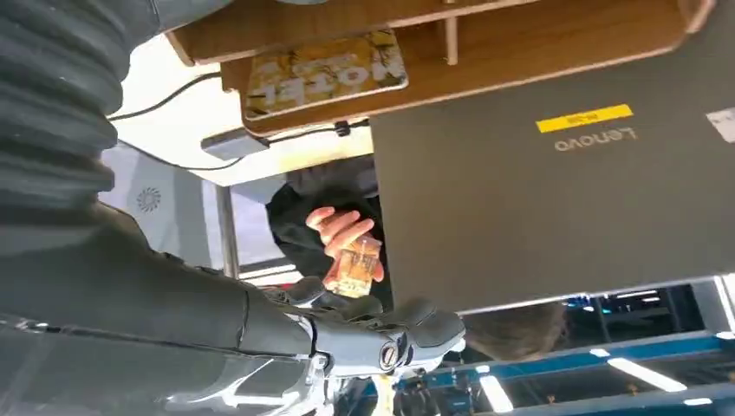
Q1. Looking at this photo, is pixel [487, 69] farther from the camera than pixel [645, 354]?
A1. nope

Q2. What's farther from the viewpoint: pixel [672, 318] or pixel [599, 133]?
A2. pixel [672, 318]

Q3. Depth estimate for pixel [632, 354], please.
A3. 15.8 ft

